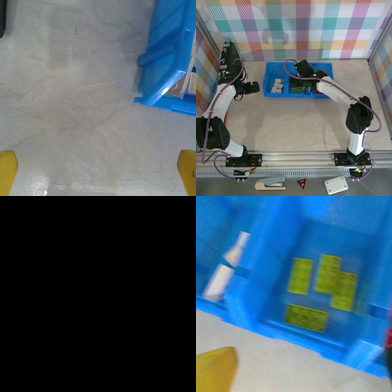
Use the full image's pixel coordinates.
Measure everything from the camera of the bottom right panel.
approach-axis distance from the gripper tips to the cream lego seen at (223, 279): 18.9 cm
lateral correction for the cream lego seen at (223, 279): left
